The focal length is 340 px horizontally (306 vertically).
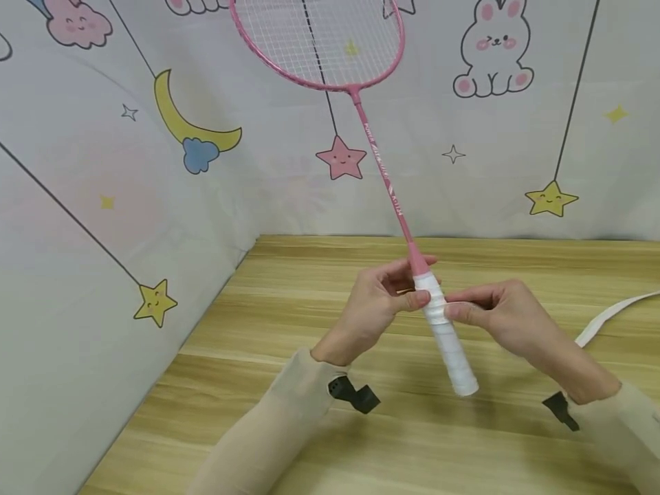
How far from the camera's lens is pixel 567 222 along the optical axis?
61.0cm

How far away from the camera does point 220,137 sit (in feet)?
2.30

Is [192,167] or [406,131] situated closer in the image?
[406,131]

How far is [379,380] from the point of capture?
500 millimetres

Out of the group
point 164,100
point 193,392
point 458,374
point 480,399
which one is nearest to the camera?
point 458,374

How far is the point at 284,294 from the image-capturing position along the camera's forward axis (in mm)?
692

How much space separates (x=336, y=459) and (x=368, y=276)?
269 millimetres

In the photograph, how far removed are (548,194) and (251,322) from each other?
0.61 m

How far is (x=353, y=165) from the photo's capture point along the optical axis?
669 millimetres

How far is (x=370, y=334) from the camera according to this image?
366 millimetres

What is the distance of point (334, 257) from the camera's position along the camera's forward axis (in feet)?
2.50

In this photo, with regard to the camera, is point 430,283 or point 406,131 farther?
point 406,131

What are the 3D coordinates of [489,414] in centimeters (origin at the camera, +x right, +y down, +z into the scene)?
(21.3, 24.8, 42.7)

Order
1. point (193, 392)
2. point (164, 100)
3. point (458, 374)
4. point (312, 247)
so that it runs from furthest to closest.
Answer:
point (312, 247), point (164, 100), point (193, 392), point (458, 374)

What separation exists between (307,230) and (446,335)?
513 millimetres

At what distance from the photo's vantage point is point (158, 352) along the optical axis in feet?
1.95

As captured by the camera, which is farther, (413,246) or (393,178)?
(393,178)

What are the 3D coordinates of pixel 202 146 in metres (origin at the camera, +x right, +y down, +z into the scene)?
(-0.249, -0.222, 0.701)

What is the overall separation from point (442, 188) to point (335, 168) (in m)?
0.22

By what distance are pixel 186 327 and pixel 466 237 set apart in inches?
23.36

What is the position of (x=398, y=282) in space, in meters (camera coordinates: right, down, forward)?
(0.087, 0.049, 0.417)

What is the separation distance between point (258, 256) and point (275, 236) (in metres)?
0.07

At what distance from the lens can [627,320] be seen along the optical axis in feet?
1.50
